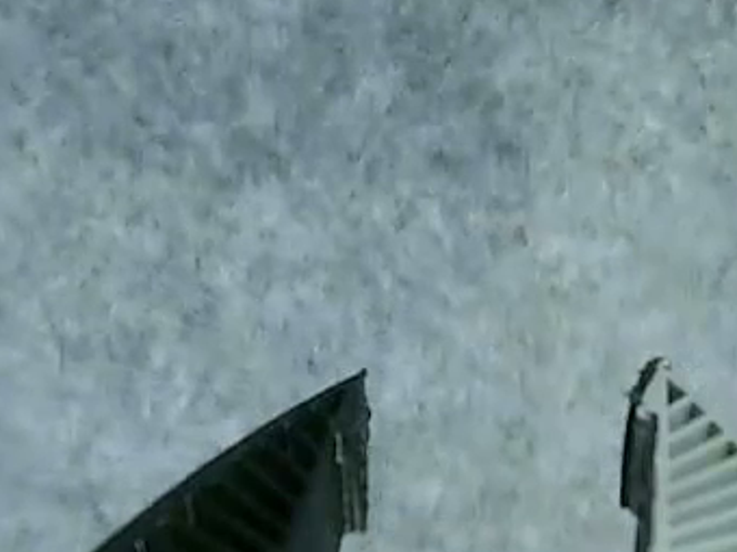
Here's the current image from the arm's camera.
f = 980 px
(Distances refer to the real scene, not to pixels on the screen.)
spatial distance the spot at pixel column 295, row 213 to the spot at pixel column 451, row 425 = 4.3 centimetres
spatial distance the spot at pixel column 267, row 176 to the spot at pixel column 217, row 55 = 2.0 centimetres
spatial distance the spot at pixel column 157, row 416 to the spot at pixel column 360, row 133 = 5.7 centimetres
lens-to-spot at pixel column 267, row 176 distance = 15.5 centimetres
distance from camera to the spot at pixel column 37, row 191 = 15.6 centimetres
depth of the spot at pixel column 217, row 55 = 15.2 centimetres
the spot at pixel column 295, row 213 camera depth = 15.6 centimetres
